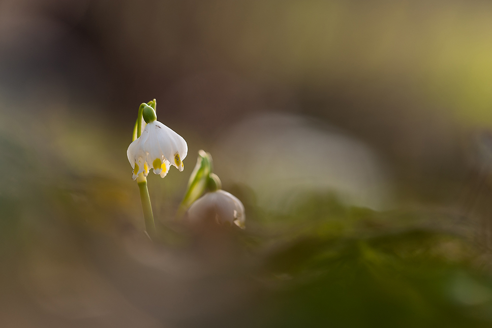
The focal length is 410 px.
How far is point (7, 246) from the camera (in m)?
0.070
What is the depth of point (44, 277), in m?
0.071
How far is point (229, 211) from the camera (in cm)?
15.9
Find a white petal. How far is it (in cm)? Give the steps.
Position in the image: (171, 145)
Edge pixels: (157, 121), (182, 169)
Span in pixels = sqrt((182 - 157)^2 + (169 - 121)^2) = 54 px
Physical span: about 2.0 cm
Distance = focal length * physical span / span in pixels = 410 * 2.0 / 54 = 15.2 cm
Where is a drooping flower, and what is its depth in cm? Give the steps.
Position in the image: (156, 148)
Edge pixels: (153, 110), (154, 172)
Span in pixels = sqrt((154 - 153)^2 + (172 - 110)^2) = 62 px
Physical span: about 2.2 cm
Distance = focal length * physical span / span in pixels = 410 * 2.2 / 62 = 14.5 cm
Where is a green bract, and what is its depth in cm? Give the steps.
Position in the image: (197, 180)
Edge pixels: (181, 214), (208, 153)
Span in pixels = sqrt((208 - 181)^2 + (214 - 153)^2) = 67 px
Physical span: about 2.8 cm
Distance = focal length * physical span / span in pixels = 410 * 2.8 / 67 = 17.1 cm
